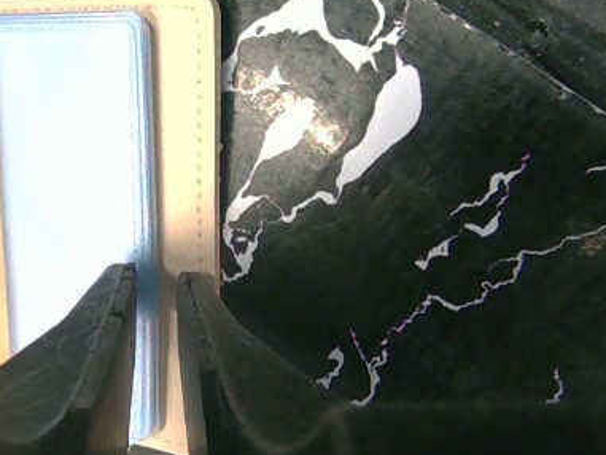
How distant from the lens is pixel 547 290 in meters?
0.13

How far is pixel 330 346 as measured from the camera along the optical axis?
0.15 meters

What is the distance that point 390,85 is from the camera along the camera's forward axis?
133 millimetres

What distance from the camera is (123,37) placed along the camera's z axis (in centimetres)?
13.4

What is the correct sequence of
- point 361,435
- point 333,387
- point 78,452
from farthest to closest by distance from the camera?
point 333,387 → point 78,452 → point 361,435

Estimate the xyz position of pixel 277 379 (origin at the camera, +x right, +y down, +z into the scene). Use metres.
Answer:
(-0.004, 0.019, 0.088)

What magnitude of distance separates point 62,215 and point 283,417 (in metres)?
0.09

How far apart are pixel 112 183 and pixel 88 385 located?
0.07 metres

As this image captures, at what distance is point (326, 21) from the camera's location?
13.3cm

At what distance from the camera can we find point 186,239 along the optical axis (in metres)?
0.15

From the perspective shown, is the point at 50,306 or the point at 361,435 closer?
the point at 361,435

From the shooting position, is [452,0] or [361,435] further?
[452,0]

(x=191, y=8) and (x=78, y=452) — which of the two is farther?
(x=191, y=8)

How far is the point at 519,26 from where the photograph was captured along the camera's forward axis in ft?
0.43

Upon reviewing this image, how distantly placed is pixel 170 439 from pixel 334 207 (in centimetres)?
6.7

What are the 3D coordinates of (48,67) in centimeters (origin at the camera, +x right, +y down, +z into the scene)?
(-5.4, -3.4, 13.9)

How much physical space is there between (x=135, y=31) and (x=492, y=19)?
0.07 metres

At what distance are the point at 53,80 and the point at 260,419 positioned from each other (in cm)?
9.8

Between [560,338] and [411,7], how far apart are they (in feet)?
0.21

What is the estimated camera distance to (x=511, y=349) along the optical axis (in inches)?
5.44

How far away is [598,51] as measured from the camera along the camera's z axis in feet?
0.43

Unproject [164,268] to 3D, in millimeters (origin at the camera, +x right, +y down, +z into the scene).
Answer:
(-30, 9, 147)

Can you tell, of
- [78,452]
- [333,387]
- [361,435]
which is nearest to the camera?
[361,435]
